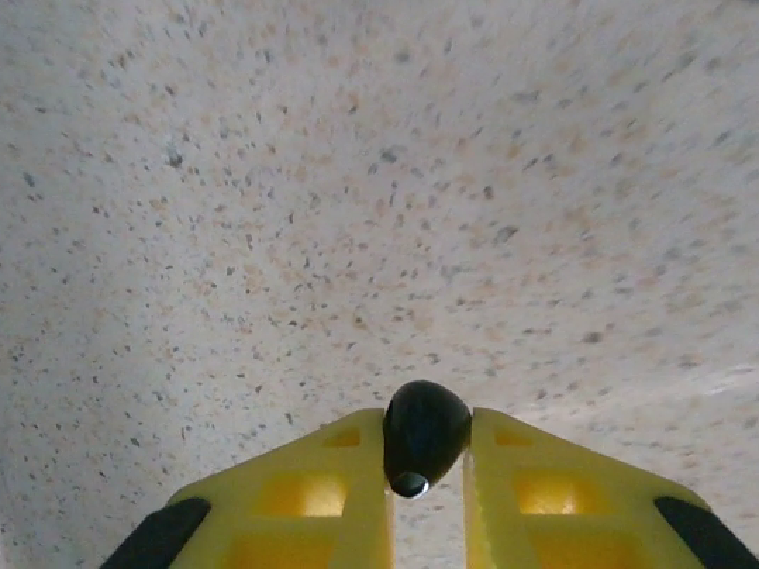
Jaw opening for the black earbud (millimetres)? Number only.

13

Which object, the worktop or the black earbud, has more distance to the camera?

worktop

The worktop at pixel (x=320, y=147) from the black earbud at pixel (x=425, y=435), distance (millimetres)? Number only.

100

